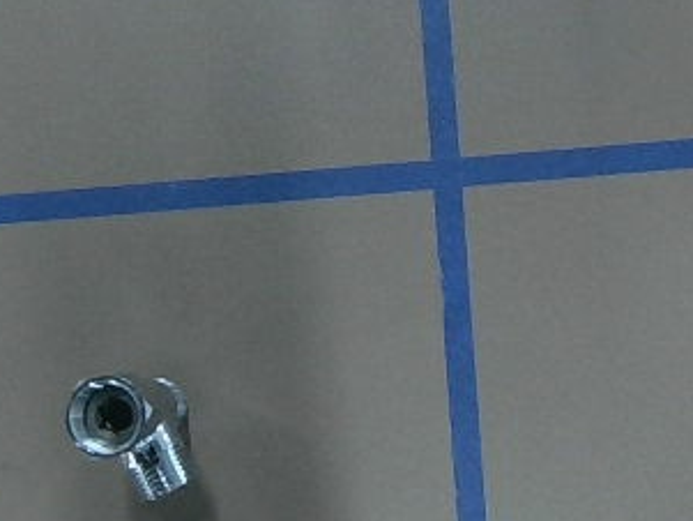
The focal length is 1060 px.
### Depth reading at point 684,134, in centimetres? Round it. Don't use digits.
Thirty-six centimetres.

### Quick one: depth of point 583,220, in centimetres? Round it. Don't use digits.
Thirty-six centimetres.

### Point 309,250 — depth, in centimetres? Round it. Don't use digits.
Thirty-seven centimetres.

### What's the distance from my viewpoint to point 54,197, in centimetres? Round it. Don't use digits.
Thirty-eight centimetres.

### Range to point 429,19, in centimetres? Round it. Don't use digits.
Thirty-seven centimetres.

